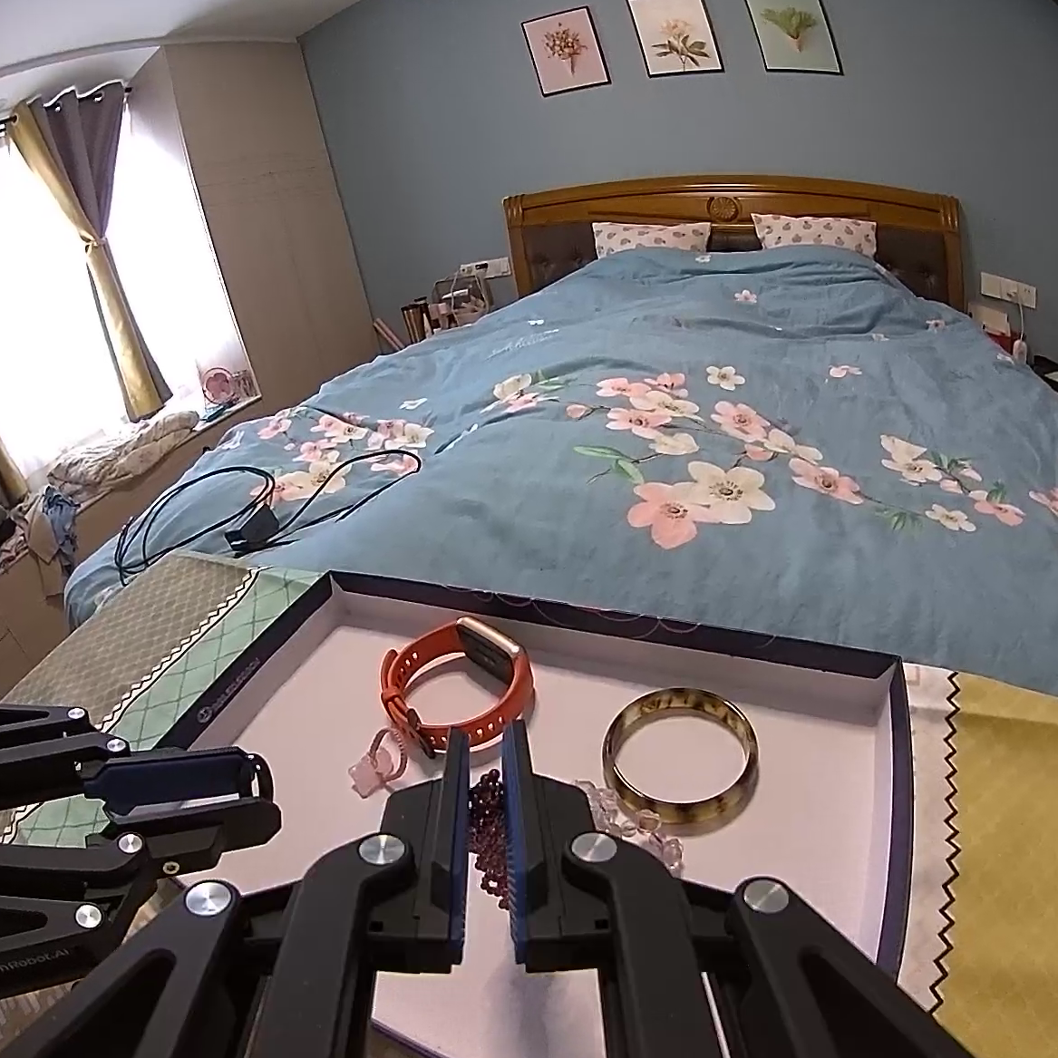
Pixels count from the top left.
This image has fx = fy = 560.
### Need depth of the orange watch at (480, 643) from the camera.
about 25.4 centimetres

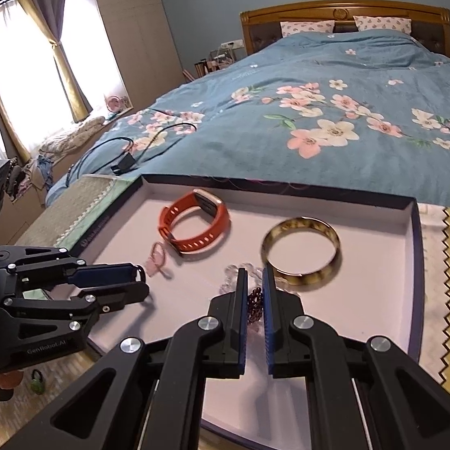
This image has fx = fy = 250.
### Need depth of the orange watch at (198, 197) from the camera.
about 23.8 centimetres

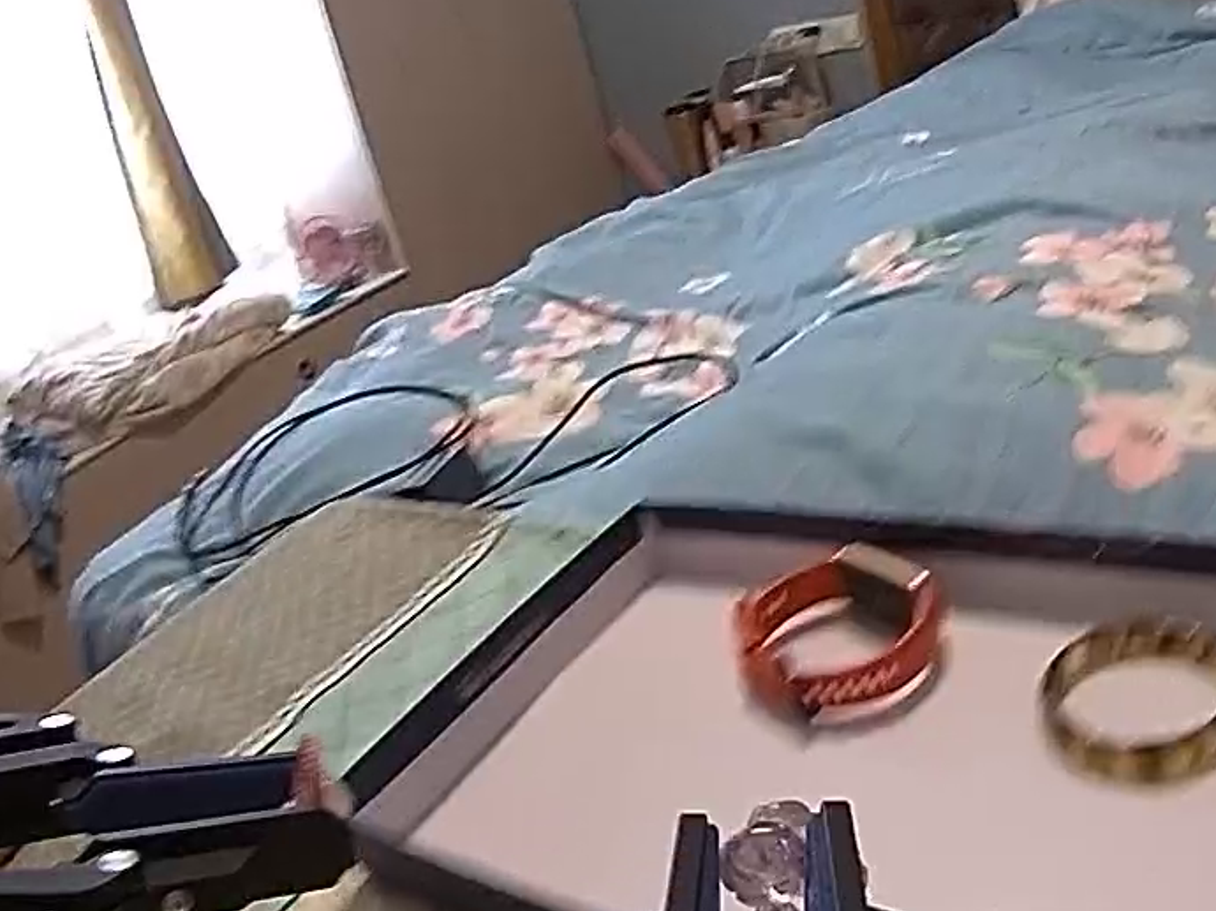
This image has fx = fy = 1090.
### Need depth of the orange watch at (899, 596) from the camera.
about 35.5 centimetres

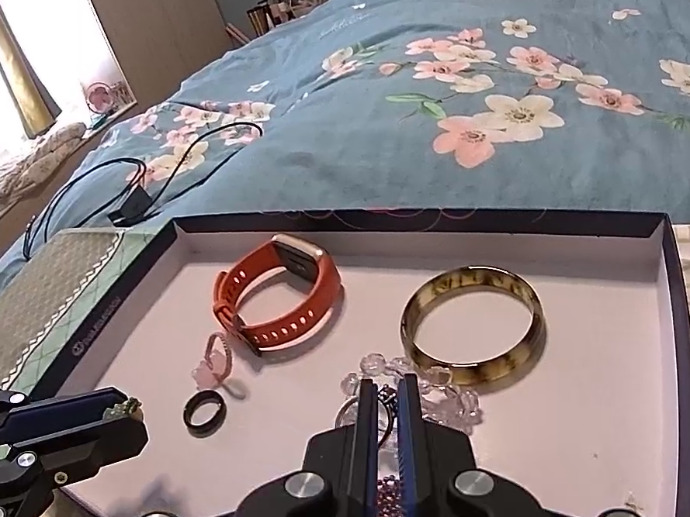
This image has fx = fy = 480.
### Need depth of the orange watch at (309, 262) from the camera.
about 23.9 centimetres

